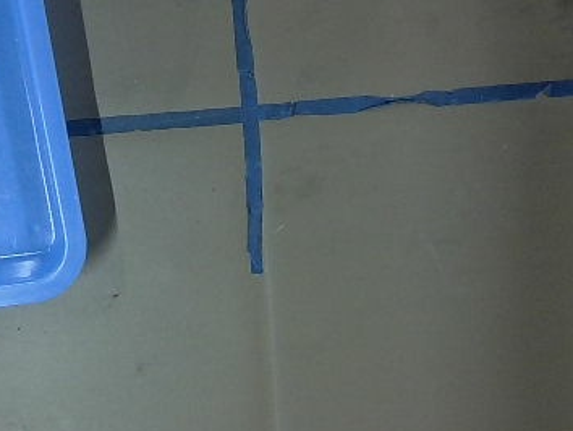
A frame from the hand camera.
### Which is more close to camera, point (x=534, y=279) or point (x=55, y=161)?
Point (x=55, y=161)

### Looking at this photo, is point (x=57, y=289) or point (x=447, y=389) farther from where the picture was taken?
Point (x=447, y=389)

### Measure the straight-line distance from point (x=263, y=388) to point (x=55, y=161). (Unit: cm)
Roughly 20.1cm

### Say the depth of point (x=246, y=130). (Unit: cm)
Roughly 46.1cm

